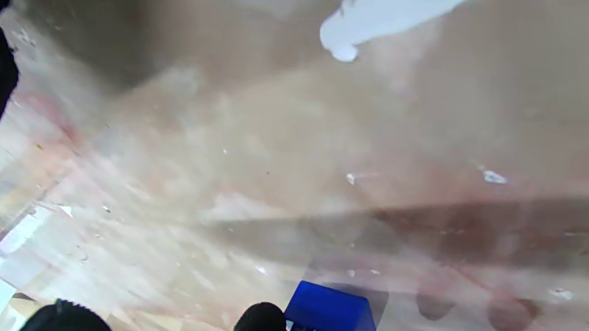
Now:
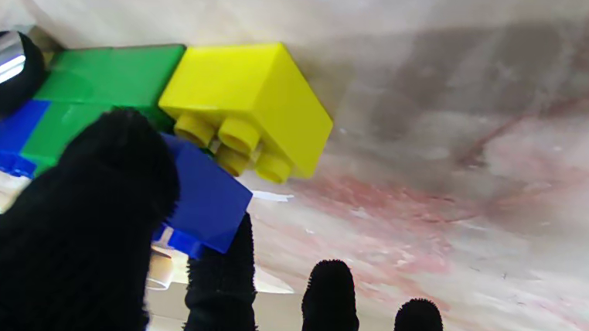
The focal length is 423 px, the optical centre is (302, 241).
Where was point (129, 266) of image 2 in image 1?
on the gripper
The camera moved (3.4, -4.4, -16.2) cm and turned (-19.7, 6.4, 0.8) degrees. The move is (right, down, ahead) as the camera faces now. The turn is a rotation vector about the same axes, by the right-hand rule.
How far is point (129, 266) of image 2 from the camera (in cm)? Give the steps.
Same point in image 1: it moves with the camera, so can't triangulate
Depth ≈ 6.8 cm
